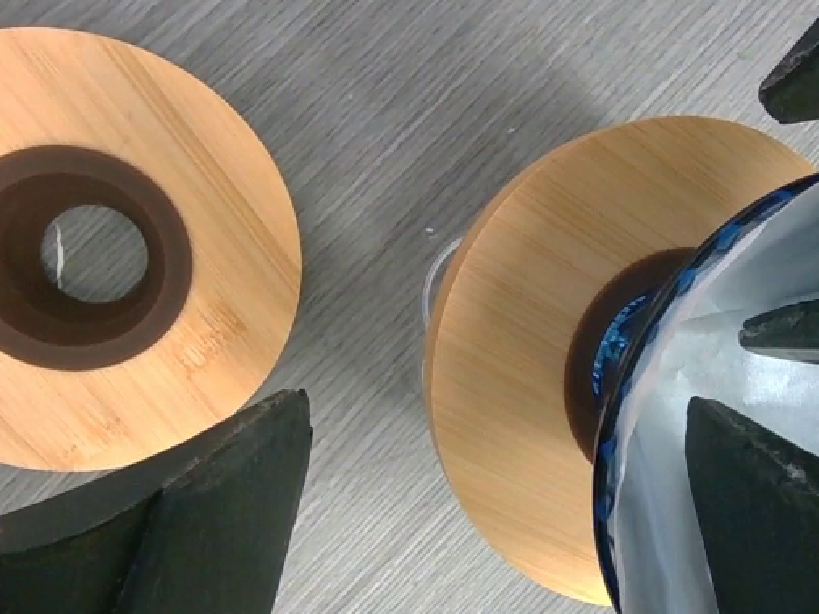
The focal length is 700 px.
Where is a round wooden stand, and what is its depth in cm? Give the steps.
Pixel: (25, 123)
Endpoints: (61, 31), (61, 469)
Size in pixels = 469 − 31 = 438 px
True size ≈ 11.8 cm
Depth = focal length × true size / size in pixels = 700 × 11.8 / 438 = 18.9 cm
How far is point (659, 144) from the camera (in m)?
0.154
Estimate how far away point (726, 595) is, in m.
0.122
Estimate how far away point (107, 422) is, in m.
0.197
